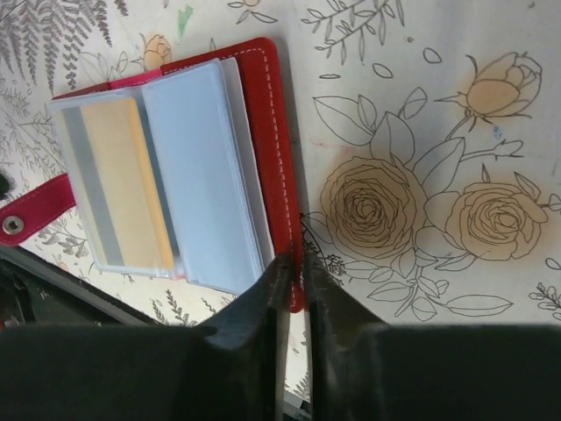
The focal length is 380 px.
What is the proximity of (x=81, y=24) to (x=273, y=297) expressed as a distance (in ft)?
0.589

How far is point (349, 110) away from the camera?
130mm

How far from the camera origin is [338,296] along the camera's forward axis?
0.315 feet

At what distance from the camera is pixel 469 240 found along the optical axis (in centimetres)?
12.0

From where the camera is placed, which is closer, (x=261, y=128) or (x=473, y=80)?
(x=473, y=80)

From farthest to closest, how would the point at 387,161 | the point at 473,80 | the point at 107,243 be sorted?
the point at 107,243 → the point at 387,161 → the point at 473,80

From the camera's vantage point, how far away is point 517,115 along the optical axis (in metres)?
0.103

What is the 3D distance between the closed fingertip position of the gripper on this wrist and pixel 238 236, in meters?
0.027

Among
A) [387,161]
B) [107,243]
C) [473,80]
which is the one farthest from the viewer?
[107,243]

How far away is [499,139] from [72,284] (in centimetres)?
30.0

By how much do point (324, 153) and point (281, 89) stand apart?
2.8 centimetres

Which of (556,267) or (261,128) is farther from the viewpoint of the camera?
(261,128)

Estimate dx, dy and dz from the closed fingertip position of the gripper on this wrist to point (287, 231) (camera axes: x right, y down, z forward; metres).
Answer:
(-0.003, -0.011, 0.004)

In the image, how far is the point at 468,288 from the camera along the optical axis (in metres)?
0.125

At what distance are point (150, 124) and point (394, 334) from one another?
15.9cm

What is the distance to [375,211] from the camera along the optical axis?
136 millimetres

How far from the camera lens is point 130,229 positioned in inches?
7.85

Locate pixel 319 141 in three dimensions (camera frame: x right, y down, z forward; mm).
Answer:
(15, -25, 140)

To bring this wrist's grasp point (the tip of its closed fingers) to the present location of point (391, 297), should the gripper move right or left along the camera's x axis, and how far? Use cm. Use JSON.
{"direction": "right", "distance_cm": 3.6}

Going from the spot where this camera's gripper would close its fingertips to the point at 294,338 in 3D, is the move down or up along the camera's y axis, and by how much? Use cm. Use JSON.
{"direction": "down", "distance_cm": 4.0}

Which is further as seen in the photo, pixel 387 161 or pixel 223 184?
pixel 223 184

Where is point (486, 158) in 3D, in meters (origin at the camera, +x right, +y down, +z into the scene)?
(0.062, -0.016, 0.110)

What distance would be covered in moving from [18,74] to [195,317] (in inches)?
7.33

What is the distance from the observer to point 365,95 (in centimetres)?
12.5

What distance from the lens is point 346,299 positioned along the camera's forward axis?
94 millimetres

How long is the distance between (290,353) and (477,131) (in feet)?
0.426

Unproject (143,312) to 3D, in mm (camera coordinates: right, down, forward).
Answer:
(-88, 66, 247)
